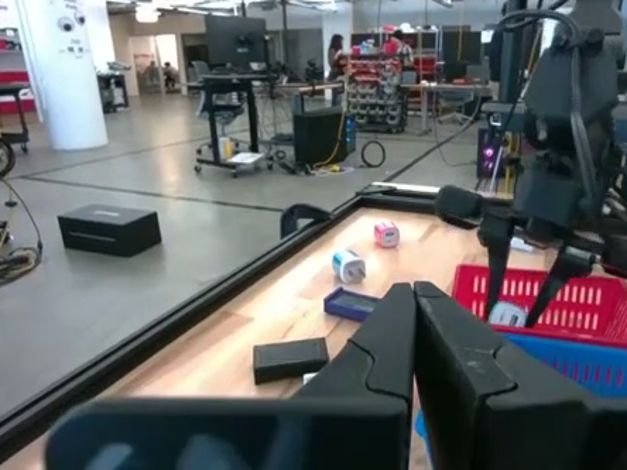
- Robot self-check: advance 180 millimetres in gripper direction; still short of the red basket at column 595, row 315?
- Yep.
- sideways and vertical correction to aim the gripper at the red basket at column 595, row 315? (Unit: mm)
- In the wrist camera view, aligning the jaws with the red basket at column 595, row 315 takes a move of 200 millimetres right and 175 millimetres down.
